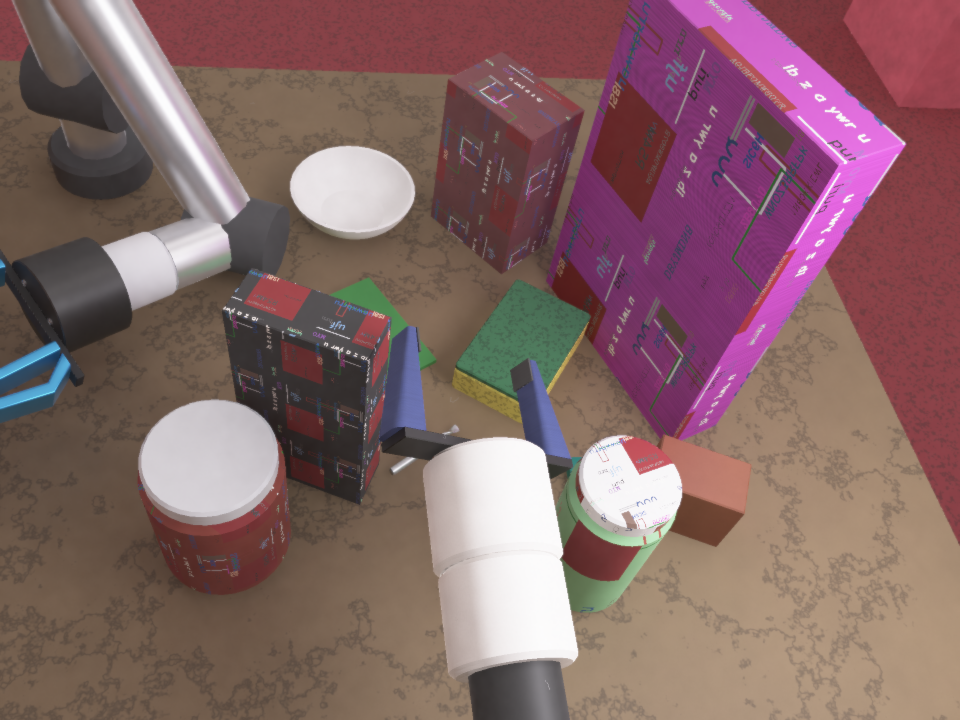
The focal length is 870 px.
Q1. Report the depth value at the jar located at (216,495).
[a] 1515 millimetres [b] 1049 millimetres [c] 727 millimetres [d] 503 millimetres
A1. d

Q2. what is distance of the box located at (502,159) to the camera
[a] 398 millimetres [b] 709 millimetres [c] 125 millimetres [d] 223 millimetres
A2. b

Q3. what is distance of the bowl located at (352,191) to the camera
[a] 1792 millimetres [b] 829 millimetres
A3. b

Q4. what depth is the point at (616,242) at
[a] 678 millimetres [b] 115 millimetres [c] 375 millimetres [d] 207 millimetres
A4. a

